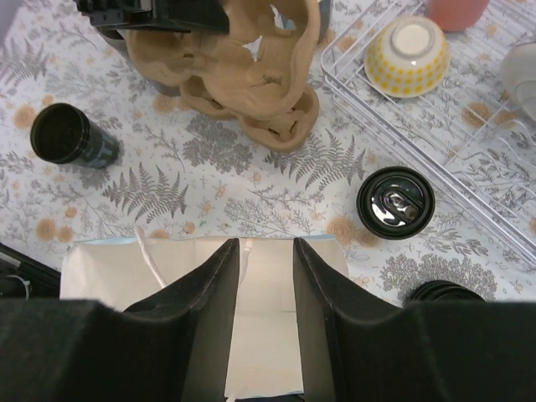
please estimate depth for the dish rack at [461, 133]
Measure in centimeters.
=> 48 cm.
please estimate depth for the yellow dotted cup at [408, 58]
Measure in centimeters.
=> 44 cm.
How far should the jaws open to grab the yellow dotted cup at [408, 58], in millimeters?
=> 112 mm.
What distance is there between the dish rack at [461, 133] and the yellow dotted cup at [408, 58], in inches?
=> 6 in.
